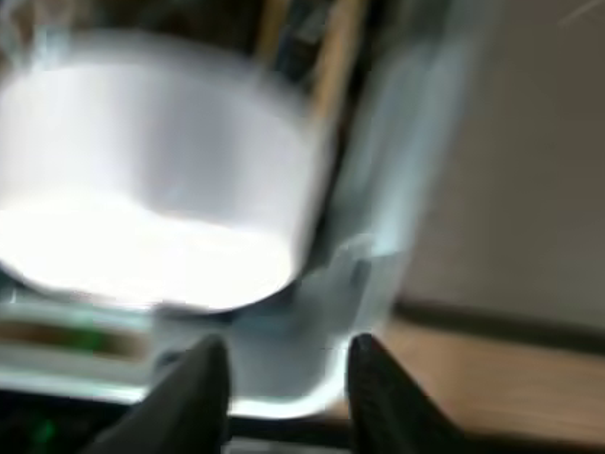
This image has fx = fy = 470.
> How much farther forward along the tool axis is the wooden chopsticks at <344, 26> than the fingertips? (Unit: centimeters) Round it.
It's 13 centimeters.
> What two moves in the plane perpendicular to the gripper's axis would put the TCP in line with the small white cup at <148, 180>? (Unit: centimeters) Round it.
The alignment correction needed for the small white cup at <148, 180> in the gripper frame is 3 centimeters left and 2 centimeters up.
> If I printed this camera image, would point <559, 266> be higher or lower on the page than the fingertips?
Point <559, 266> is higher in the camera image.
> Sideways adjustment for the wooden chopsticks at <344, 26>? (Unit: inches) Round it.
Something like 1 inch right.
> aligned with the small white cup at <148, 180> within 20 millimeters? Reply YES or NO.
NO
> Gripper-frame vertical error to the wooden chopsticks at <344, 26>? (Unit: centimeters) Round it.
In the gripper's frame, the vertical correction needed to align with the wooden chopsticks at <344, 26> is 5 centimeters up.
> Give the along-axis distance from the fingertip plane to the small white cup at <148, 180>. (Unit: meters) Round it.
The small white cup at <148, 180> is 0.04 meters ahead.
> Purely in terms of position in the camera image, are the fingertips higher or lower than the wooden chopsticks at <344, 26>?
The fingertips are lower in the camera image.
